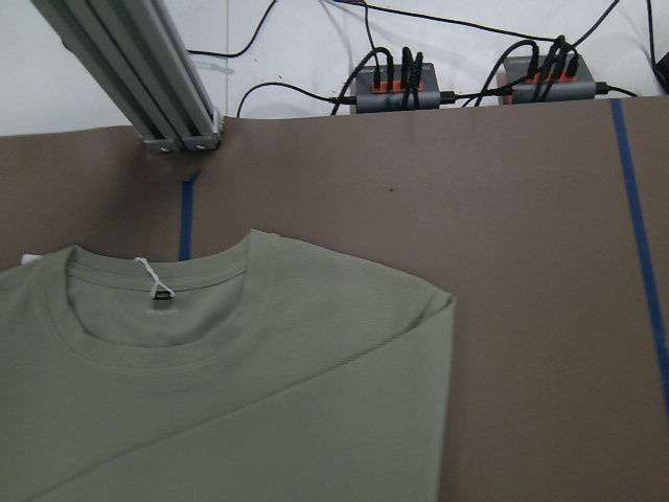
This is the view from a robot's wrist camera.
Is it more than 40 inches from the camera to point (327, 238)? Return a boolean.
False
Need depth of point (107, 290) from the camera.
16 inches.
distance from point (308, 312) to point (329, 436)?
4 inches.
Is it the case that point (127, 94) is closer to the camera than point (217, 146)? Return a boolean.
True
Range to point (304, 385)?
16 inches.
